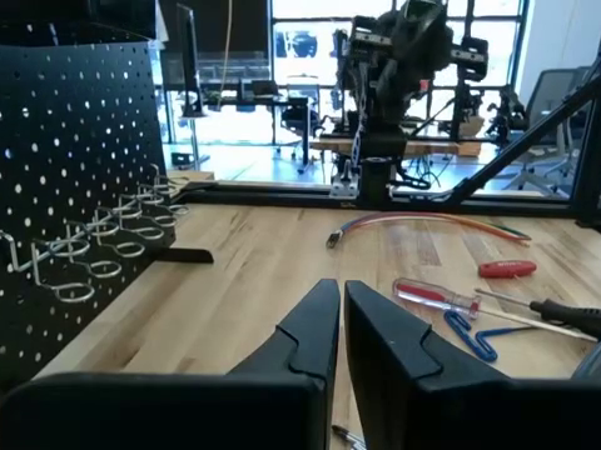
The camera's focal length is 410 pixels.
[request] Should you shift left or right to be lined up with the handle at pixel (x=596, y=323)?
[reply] Right
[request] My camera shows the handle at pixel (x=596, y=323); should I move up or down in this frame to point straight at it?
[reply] Down
